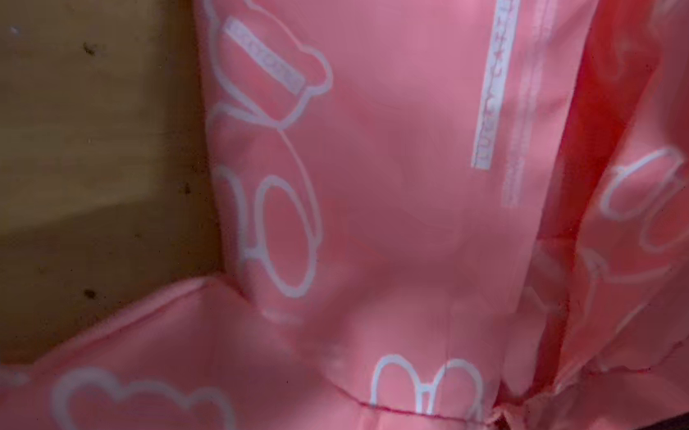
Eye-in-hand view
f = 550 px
Query: Check whether the distance from the camera to the spot at (631,124) exceeds 0.09 m.
Result: yes
Query: Now determine: the spot at (611,269) or the spot at (84,217), which is farther from the camera? Reply in plain English.
Result: Looks like the spot at (611,269).
Query: What is the depth value of the spot at (663,31)? Reply in plain English.
Result: 0.155 m, roughly.
Query: Please report the distance between the lens and the spot at (517,93). Reply in plain English.
Result: I'd estimate 0.150 m.
Query: what is distance of the spot at (412,341) to the camera
Reply in plain English.
Result: Roughly 0.152 m.
Query: Is the gap between the camera and the spot at (600,214) smaller than 0.2 m?
Result: yes
